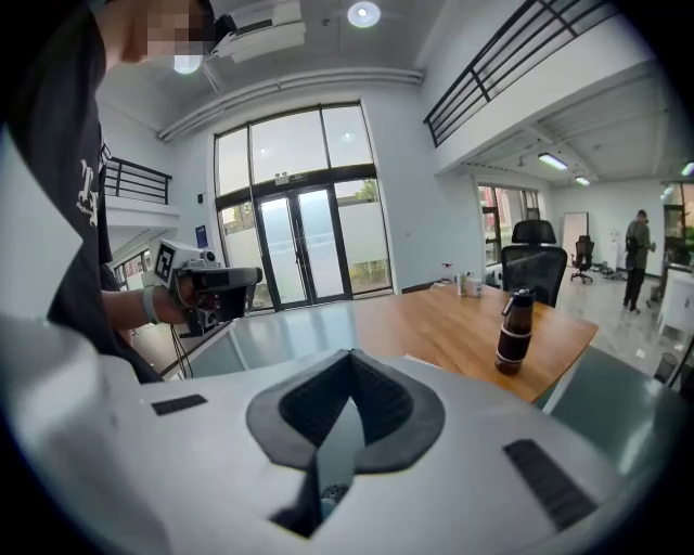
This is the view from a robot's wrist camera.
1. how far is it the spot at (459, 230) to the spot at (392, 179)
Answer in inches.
72.6 inches.
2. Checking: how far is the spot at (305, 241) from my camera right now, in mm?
3309 millimeters.
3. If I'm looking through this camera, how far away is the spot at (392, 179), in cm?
293.9 centimeters.
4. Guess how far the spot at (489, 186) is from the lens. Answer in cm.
333.0 centimeters.
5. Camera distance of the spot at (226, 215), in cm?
311.1 centimeters.
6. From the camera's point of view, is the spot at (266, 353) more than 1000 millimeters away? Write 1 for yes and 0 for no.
1
